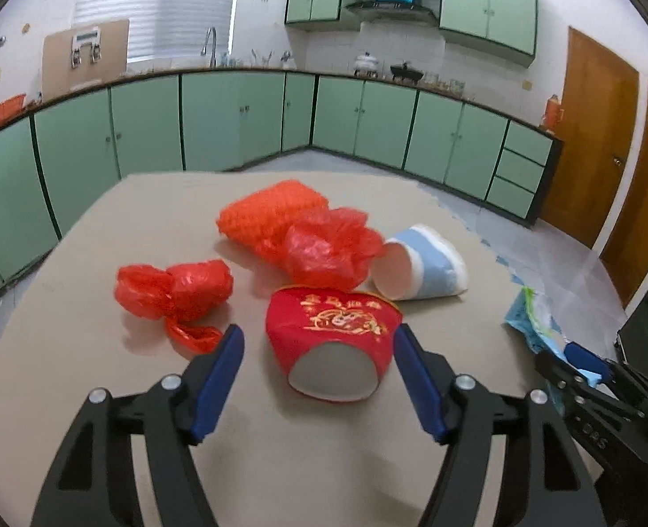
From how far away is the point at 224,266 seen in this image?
0.187 metres

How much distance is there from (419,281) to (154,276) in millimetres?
200

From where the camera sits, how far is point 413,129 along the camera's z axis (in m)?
1.915

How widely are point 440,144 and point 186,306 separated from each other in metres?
2.186

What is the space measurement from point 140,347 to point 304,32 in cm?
340.7

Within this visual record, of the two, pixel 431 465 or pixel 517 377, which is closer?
pixel 431 465

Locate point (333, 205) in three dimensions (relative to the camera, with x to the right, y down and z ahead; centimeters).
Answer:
(1.2, -7.8, 36.0)

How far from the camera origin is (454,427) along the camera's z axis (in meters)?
0.061

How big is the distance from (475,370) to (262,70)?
210.5 centimetres

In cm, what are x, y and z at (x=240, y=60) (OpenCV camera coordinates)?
(-74.7, -182.4, 185.7)

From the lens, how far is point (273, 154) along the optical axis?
2.107m

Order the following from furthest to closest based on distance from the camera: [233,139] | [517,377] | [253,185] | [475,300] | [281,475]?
[233,139]
[253,185]
[475,300]
[517,377]
[281,475]

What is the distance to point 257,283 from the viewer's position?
230 millimetres

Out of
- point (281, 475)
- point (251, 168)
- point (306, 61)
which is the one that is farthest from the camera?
point (306, 61)

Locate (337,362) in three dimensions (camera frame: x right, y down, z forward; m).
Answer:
(0.007, 0.051, 0.134)

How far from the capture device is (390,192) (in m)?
0.423

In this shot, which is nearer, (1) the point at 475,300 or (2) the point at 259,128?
(1) the point at 475,300

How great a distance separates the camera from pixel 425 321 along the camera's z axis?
21.2cm

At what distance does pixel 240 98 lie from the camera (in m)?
1.546

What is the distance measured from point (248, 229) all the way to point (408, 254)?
5.47 inches

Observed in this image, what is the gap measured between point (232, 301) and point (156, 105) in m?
1.520

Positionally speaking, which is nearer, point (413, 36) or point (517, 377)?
point (517, 377)

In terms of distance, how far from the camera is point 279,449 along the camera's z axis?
123 millimetres
